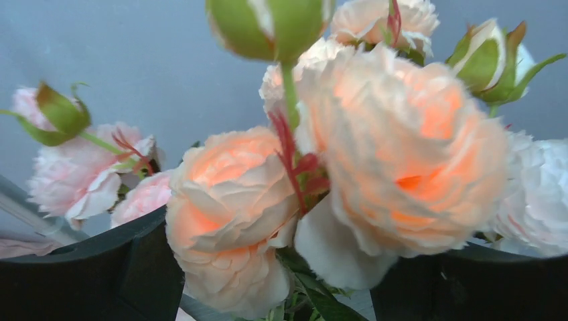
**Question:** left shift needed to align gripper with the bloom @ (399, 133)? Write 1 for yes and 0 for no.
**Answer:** 0

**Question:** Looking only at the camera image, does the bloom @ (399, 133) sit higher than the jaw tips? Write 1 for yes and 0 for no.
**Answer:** 1

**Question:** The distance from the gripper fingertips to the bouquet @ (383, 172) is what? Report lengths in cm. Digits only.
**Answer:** 9.6

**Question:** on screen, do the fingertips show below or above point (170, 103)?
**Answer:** below

